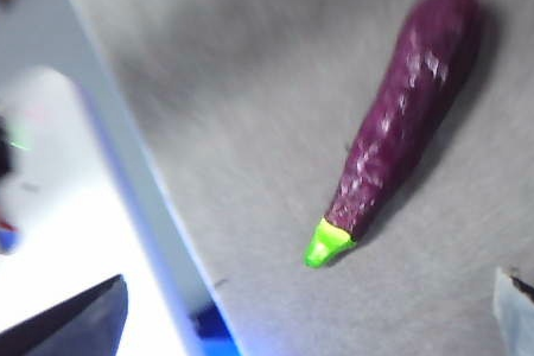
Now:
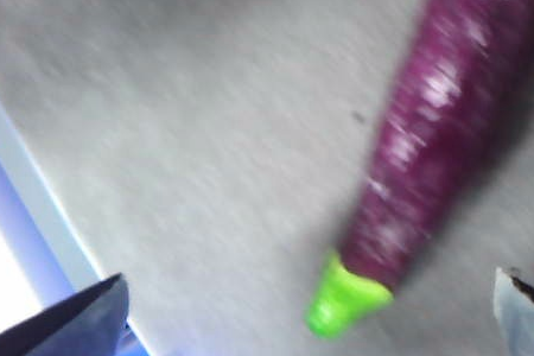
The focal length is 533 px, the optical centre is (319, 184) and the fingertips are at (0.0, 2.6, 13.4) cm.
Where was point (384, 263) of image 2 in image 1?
[351, 220]
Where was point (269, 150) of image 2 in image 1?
[293, 162]
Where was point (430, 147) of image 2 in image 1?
[379, 157]
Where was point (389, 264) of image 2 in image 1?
[354, 221]
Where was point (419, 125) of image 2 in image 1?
[374, 145]
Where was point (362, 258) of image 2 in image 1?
[338, 216]
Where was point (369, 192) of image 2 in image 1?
[346, 180]
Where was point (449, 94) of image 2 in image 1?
[389, 130]
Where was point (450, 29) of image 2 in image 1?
[391, 98]
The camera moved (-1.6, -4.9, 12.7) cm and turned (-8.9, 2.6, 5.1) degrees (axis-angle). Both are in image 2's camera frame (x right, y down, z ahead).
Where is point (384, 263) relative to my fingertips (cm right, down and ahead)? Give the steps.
In image 1: (351, 220)
Lens distortion: small
With the camera's turn undone = (351, 220) rotated by (8.9, -2.6, -5.1) degrees = (326, 135)
Parallax in y = 135 − 263 = -128 px
Pixels from centre = 135 − 184 = -49 px
Depth = (focal length × move down − pixels from centre × move ahead) / parallax = (533 × (-4.9) − (-49) × 12.7) / (-128) = (-2611.7 − (-622.3)) / (-128) = -1989.4 / (-128) = 15.5 cm
Right of the camera = (x − centre x) × depth / focal length = (384 − 319) × 15.5 / 533 = 1.9 cm
Down from the camera = (y − centre y) × depth / focal length = (263 − 184) × 15.5 / 533 = 2.3 cm
Offset = (right, down, depth) − fingertips = (1.9, 2.3, 15.5) − (0.0, 2.6, 13.4) = (1.9, -0.3, 2.1) cm
Between the fingers? no
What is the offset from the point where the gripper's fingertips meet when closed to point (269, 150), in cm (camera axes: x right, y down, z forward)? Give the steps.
In image 1: (293, 162)
Lens distortion: small
With the camera's turn undone = (293, 162) rotated by (8.9, -2.6, -5.1) degrees = (262, 81)
Parallax in y = 81 − 150 = -69 px
Pixels from centre = 81 − 184 = -103 px
Depth = (focal length × move down − pixels from centre × move ahead) / parallax = (533 × (-4.9) − (-103) × 12.7) / (-69) = (-2611.7 − (-1308.1)) / (-69) = -1303.6 / (-69) = 18.9 cm
Right of the camera = (x − centre x) × depth / focal length = (269 − 319) × 18.9 / 533 = -1.8 cm
Down from the camera = (y − centre y) × depth / focal length = (150 − 184) × 18.9 / 533 = -1.2 cm
Offset = (right, down, depth) − fingertips = (-1.8, -1.2, 18.9) − (0.0, 2.6, 13.4) = (-1.8, -3.8, 5.5) cm
Between the fingers? no
